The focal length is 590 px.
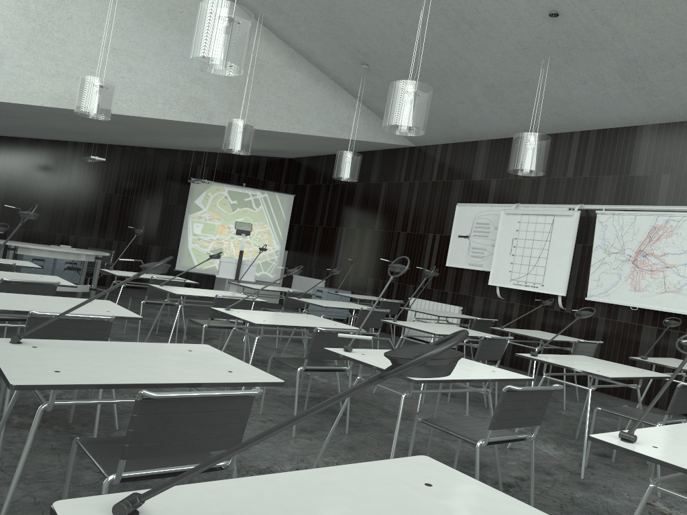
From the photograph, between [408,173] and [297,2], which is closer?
[297,2]

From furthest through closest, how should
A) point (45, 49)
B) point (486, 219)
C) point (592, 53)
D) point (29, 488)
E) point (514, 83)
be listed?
1. point (486, 219)
2. point (514, 83)
3. point (45, 49)
4. point (592, 53)
5. point (29, 488)

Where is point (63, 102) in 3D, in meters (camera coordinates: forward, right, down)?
(6.87, -3.23, -1.78)

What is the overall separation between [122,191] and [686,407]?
1009cm

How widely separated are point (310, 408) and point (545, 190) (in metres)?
7.77

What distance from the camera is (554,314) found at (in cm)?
771

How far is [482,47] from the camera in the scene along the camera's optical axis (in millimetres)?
6941

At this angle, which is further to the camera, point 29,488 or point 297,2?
point 297,2

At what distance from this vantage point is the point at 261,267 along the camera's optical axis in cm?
1168

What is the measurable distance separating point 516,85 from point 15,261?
6019 mm

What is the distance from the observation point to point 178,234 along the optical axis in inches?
472

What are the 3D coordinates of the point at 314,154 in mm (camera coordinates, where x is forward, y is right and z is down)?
(12349, -592, -2138)

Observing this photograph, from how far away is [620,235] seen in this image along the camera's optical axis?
7013 millimetres

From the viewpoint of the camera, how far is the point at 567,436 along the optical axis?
473 cm

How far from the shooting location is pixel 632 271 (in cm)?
688

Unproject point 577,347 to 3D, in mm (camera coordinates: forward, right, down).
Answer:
(5780, 2278, 870)

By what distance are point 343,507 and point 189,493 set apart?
30 centimetres

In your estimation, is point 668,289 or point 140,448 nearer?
point 140,448

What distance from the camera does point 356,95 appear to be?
929 centimetres

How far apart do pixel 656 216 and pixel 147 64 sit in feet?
20.8

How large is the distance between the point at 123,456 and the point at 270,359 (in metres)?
2.40

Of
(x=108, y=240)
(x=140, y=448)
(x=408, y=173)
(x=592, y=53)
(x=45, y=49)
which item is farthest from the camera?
(x=108, y=240)

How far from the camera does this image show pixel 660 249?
665cm
